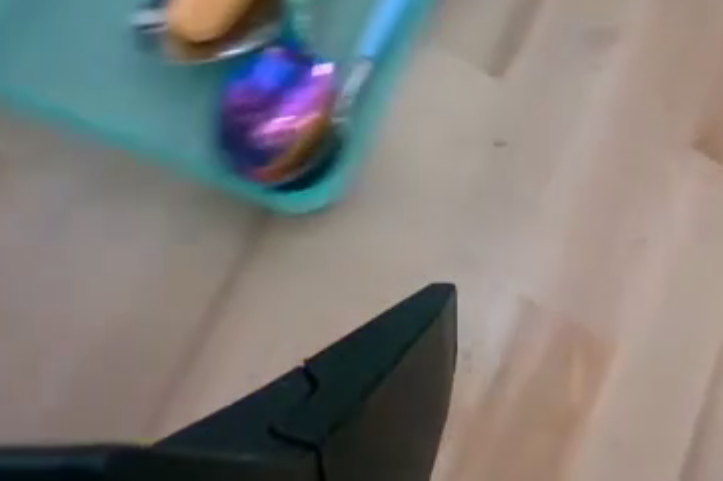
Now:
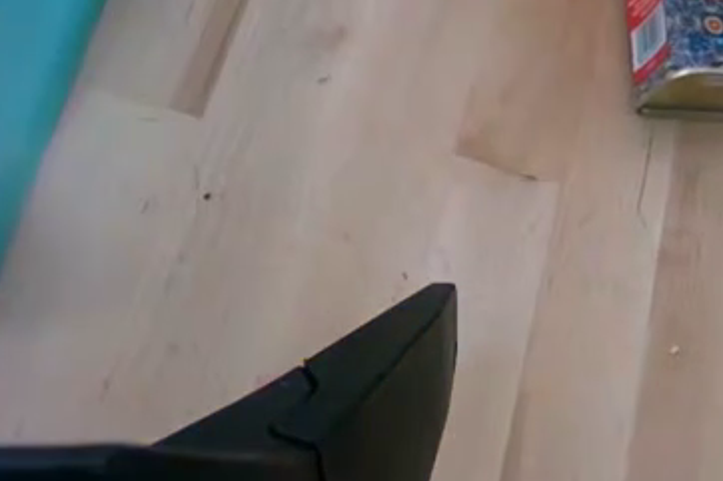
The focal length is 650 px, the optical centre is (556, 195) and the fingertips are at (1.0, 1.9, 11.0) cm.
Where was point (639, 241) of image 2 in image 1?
out of view
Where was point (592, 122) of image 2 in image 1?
out of view
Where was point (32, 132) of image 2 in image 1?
[396, 66]
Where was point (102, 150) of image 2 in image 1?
[432, 92]
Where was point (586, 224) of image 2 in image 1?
out of view
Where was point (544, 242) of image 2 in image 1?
out of view
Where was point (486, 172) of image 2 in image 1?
[714, 168]
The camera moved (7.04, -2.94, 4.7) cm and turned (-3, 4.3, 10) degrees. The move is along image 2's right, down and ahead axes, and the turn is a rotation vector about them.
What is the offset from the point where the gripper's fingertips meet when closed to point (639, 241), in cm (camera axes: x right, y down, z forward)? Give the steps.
Match in image 1: out of view, so can't triangulate
Depth by eye: about 26.1 cm
Right of the camera = (x - centre x) * depth / focal length = (639 - 556) * 26.1 / 650 = 3.3 cm
Down from the camera = (y - centre y) * depth / focal length = (241 - 195) * 26.1 / 650 = 1.8 cm
From the fingertips = (right, down, depth) - fingertips = (3.3, 1.8, 26.1) - (1.0, 1.9, 11.0) = (2.3, -0.1, 15.1) cm
Would closing now pinch that exact spot? no
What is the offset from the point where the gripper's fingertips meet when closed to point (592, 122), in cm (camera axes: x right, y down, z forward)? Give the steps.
Match in image 1: out of view, so can't triangulate
Depth by eye: about 26.7 cm
Right of the camera = (x - centre x) * depth / focal length = (592 - 556) * 26.7 / 650 = 1.5 cm
Down from the camera = (y - centre y) * depth / focal length = (122 - 195) * 26.7 / 650 = -3.0 cm
From the fingertips = (right, down, depth) - fingertips = (1.5, -3.0, 26.7) - (1.0, 1.9, 11.0) = (0.5, -4.9, 15.7) cm
Would closing now pinch that exact spot? no
